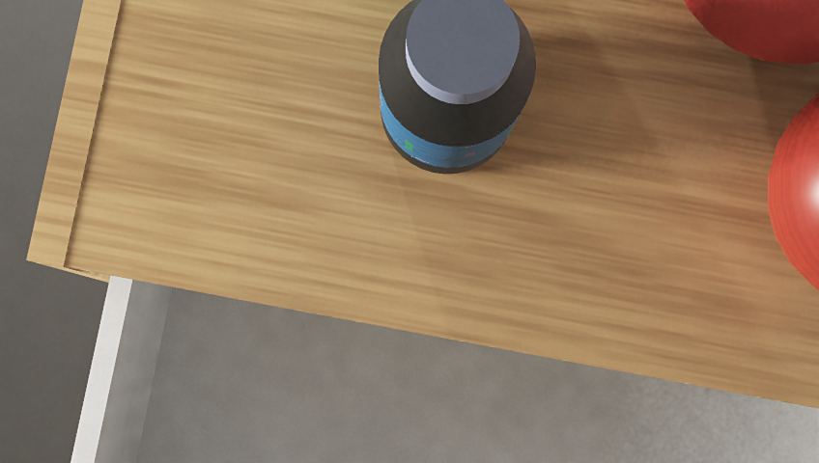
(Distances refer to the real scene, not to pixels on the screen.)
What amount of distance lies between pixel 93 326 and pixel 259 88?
0.627 meters

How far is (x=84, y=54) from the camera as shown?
424 millimetres

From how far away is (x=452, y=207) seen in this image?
421mm

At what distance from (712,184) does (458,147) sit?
0.104m

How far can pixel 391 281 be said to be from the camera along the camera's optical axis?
16.47 inches

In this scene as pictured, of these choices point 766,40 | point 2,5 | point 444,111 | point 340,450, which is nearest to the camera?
point 444,111

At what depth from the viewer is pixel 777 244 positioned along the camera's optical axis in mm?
421

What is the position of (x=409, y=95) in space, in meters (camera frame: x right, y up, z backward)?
(0.000, 0.038, -0.350)

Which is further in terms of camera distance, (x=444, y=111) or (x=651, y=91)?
(x=651, y=91)

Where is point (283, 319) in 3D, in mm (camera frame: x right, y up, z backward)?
(-53, -37, -529)

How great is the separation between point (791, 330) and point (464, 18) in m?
0.167

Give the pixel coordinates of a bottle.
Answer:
(454, 81)

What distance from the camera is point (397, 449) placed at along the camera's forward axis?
52.4 centimetres

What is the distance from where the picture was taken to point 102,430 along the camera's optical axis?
448 millimetres

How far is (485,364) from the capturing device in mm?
528

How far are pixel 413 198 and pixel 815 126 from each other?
130mm

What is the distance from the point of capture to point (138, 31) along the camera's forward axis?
425mm

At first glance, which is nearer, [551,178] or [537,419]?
[551,178]
